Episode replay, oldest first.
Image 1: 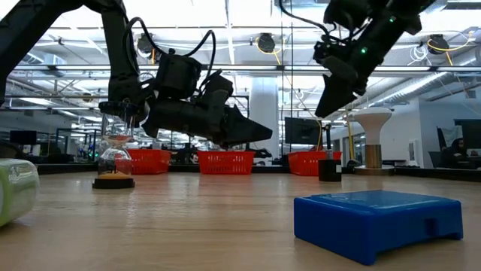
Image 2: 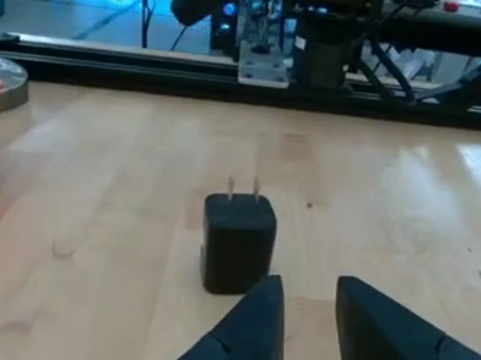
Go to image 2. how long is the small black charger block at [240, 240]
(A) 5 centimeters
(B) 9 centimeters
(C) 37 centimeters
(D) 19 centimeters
(A)

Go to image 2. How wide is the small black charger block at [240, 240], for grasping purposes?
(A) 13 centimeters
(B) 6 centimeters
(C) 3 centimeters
(C)

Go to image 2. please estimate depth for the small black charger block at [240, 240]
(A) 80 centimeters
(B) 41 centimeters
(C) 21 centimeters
(C)

